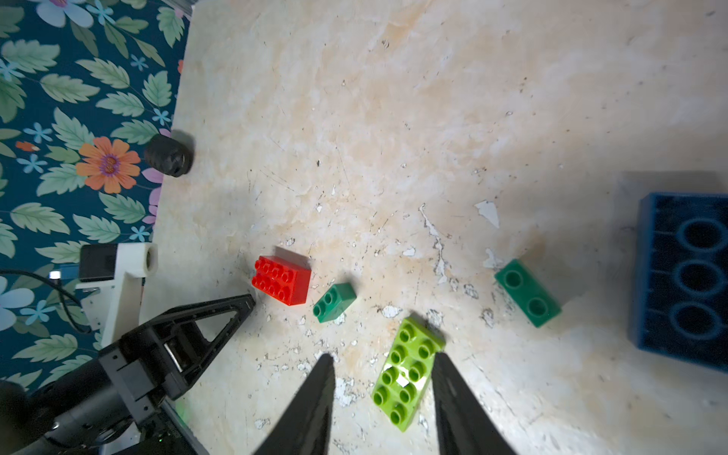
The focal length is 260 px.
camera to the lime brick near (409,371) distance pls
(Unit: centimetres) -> 17.2 cm
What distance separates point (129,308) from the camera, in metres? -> 0.234 m
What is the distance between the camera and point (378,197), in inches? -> 8.6 in
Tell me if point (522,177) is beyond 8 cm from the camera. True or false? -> true
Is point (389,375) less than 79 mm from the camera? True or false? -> false
